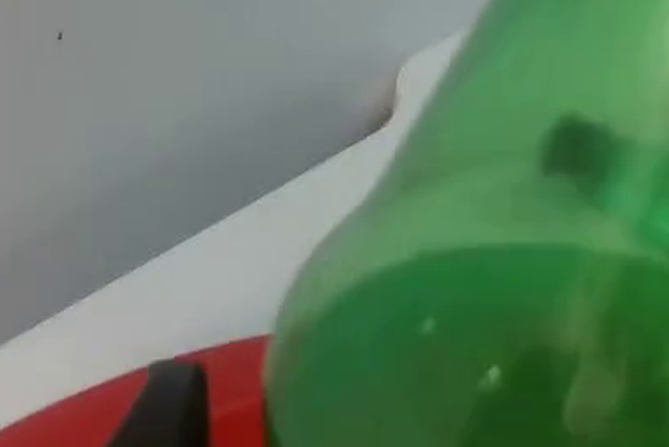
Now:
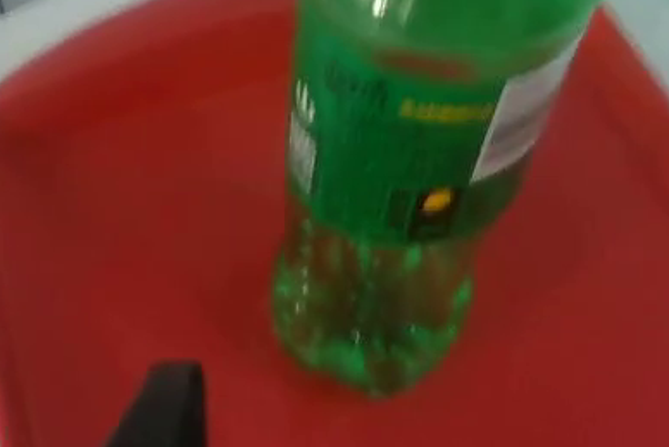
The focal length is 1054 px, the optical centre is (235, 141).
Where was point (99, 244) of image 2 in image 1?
out of view
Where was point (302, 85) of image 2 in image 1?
out of view
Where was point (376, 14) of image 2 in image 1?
out of view
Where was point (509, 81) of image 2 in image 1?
out of view
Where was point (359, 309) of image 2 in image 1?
out of view
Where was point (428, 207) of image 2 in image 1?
out of view
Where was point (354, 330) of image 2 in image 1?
out of view
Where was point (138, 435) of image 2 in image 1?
on the gripper
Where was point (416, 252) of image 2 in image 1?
out of view
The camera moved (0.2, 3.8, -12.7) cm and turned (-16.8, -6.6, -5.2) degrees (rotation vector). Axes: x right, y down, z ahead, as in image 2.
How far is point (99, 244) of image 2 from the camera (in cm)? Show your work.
In image 1: out of view, so can't triangulate
Depth ~ 35.9 cm
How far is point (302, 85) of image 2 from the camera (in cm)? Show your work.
In image 1: out of view, so can't triangulate
Depth ~ 23.1 cm
